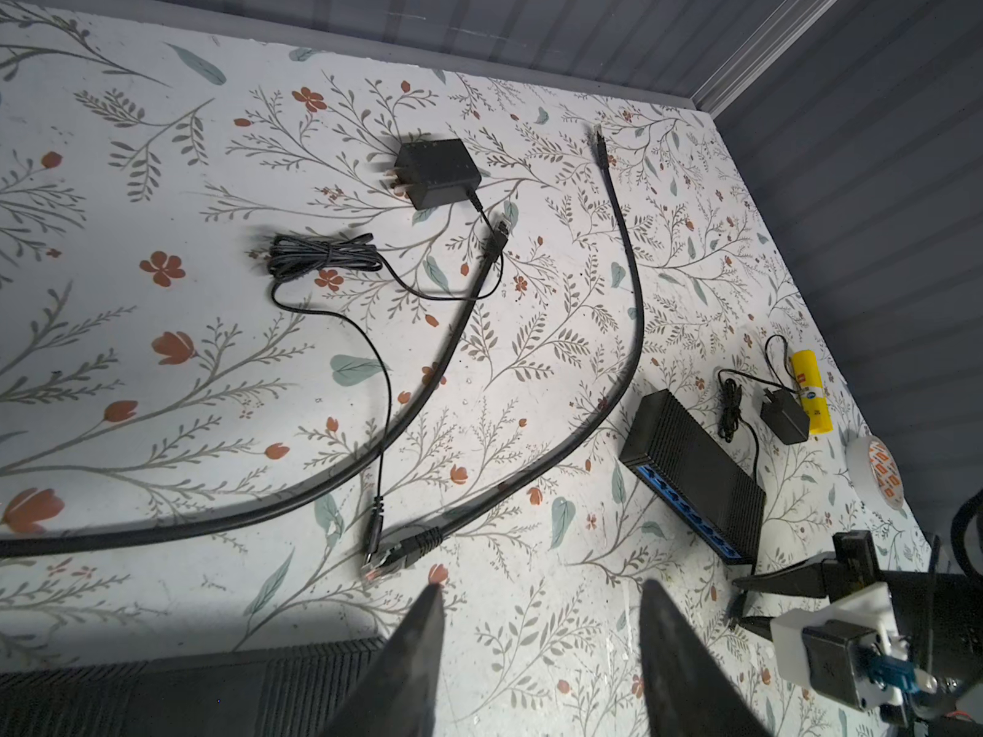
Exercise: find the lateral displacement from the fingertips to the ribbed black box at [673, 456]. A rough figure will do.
4 inches right, more or less.
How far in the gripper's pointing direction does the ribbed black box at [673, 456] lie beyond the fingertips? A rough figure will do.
About 8 inches.
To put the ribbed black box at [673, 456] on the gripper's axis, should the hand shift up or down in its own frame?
Move the gripper down.
